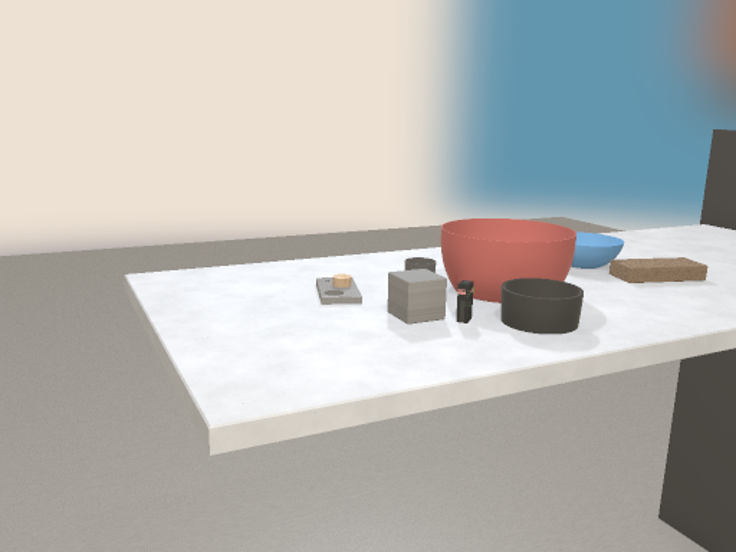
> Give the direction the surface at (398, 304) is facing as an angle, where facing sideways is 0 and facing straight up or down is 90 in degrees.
0°
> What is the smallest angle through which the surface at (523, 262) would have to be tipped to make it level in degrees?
85°
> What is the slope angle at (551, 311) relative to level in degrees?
87°
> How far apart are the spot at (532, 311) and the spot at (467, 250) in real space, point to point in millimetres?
157 mm
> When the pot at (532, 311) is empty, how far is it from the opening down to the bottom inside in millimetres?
41 mm
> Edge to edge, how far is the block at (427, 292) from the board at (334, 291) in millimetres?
53 mm
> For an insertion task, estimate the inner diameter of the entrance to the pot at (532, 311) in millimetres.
98 mm
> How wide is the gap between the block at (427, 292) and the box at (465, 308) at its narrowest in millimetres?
16 mm
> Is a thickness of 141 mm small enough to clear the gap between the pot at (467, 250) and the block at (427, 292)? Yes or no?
No
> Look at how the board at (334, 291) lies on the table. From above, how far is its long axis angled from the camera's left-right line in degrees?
82°
